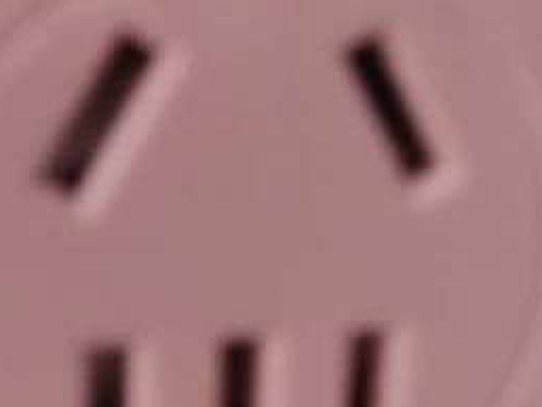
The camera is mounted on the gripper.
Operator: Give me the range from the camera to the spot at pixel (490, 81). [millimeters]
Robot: 51
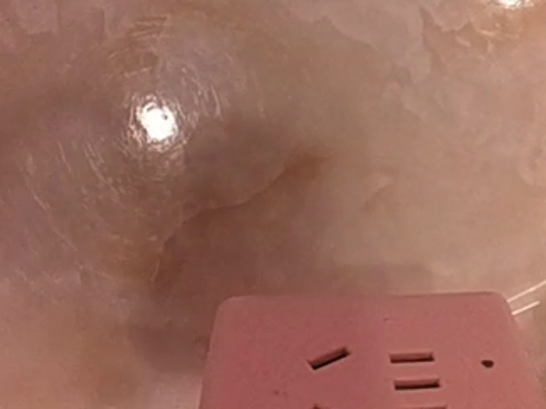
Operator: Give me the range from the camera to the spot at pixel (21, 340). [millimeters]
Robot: 164
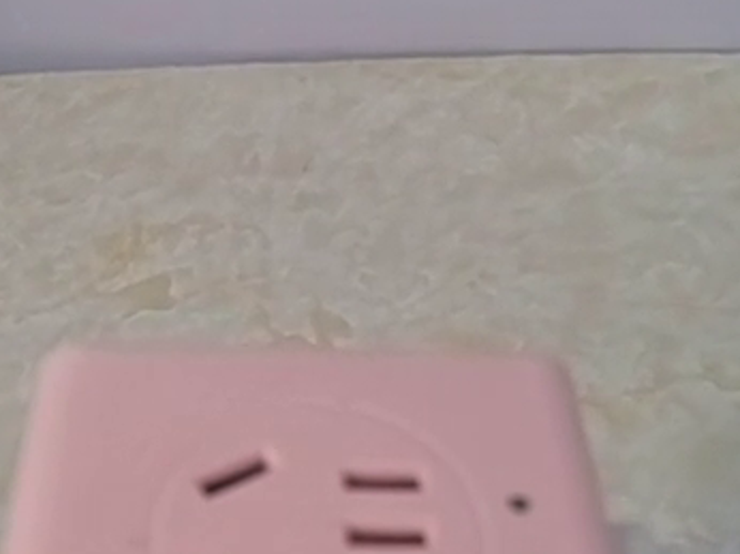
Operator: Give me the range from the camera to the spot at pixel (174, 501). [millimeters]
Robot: 100
